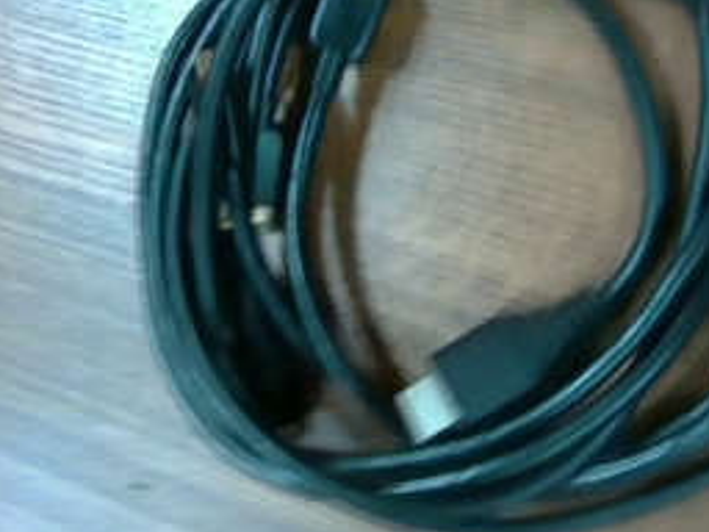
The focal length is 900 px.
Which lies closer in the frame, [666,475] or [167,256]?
[666,475]

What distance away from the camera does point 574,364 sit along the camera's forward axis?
0.20 meters

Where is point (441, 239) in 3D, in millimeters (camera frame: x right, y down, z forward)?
(21, -7, 216)

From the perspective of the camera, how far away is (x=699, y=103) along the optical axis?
19.3 cm

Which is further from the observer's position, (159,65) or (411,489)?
(159,65)

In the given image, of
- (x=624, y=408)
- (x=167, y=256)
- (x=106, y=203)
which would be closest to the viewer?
(x=624, y=408)

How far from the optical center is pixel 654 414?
19.9 cm

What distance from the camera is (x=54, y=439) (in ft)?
0.85

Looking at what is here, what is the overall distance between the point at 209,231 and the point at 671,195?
0.11 metres

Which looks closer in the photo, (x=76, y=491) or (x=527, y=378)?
(x=527, y=378)

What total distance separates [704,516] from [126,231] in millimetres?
162

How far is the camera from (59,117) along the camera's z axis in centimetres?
25.6

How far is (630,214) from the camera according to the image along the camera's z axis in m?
0.20

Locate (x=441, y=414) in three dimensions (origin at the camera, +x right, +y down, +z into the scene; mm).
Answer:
(20, 32, 200)

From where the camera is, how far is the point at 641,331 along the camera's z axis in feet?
0.61

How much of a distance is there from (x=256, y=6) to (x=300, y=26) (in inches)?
0.47

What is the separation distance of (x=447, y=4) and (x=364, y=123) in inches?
1.40

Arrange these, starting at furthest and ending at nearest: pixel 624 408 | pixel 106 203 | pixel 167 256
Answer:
pixel 106 203 → pixel 167 256 → pixel 624 408

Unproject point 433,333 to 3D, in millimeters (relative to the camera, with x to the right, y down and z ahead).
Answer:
(20, 16, 218)

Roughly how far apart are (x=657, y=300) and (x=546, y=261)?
31mm

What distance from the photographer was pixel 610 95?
200mm

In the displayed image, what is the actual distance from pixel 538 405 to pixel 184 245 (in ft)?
0.31

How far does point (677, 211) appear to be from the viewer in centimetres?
19.4
